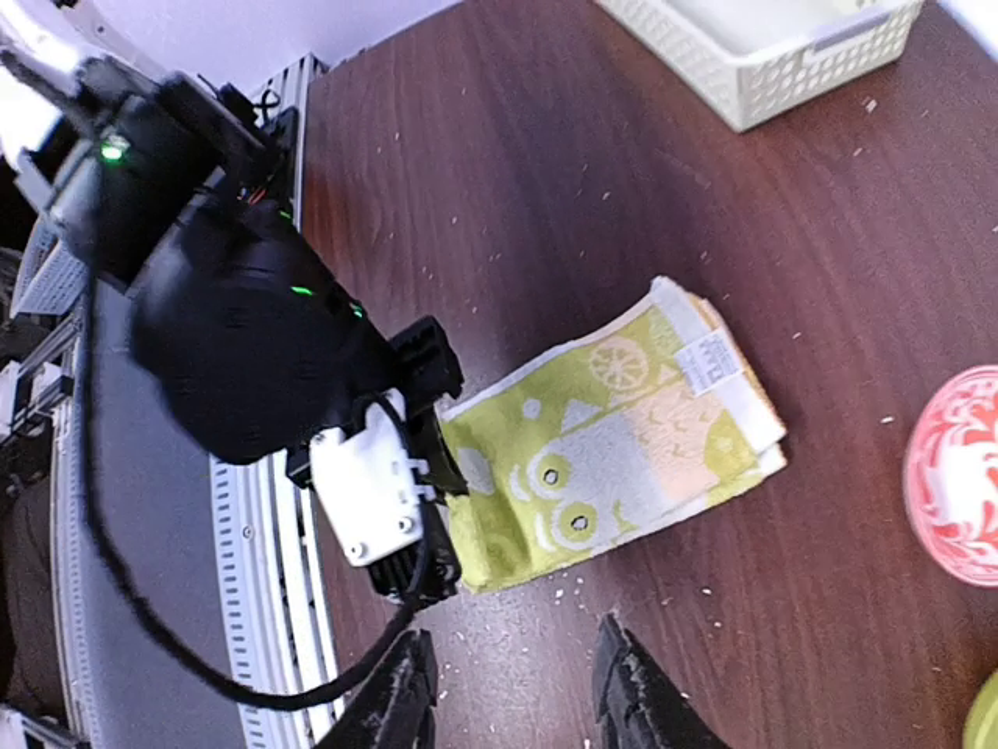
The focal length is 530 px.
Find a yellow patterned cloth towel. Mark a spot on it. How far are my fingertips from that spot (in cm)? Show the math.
Where the fingertips would meet: pixel (515, 654), depth ≈ 9.2 cm
Yellow patterned cloth towel: pixel (643, 422), depth ≈ 30.8 cm
Ahead = object depth - fingertip depth = 30.8 - 9.2 = 21.6 cm
Right of the fingertips ≈ 8.0 cm
Down from the fingertips ≈ -2.4 cm
Total distance = sqrt(ahead^2 + right^2 + down^2) = sqrt(21.6^2 + 8.0^2 + (-2.4)^2) = 23.2 cm
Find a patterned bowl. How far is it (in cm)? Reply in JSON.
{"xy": [951, 464], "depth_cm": 22.8}
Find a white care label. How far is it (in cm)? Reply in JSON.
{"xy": [708, 362], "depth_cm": 29.8}
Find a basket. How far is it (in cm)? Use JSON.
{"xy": [757, 58], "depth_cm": 27.3}
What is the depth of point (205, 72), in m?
0.605
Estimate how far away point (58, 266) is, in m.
0.604
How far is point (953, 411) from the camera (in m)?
0.224
